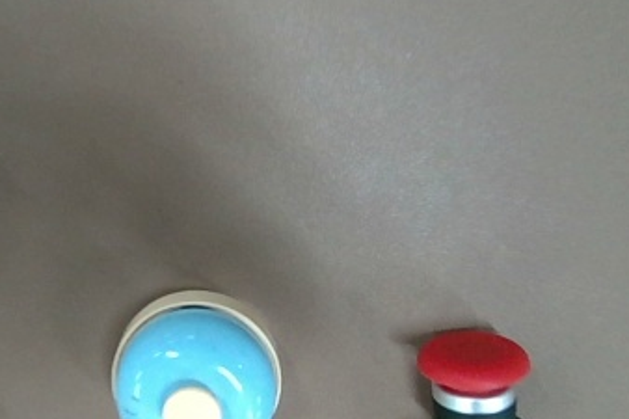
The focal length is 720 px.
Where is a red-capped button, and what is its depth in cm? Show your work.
Location: (475, 362)
Endpoints: (417, 362), (529, 362)
Size in pixels = 529 − 417 = 112 px
Real size ≈ 3.7 cm
Distance from the camera = focal length × real size / size in pixels = 720 × 3.7 / 112 = 23.8 cm
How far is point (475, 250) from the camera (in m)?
0.269
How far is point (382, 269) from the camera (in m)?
0.271
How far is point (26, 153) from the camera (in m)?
0.266
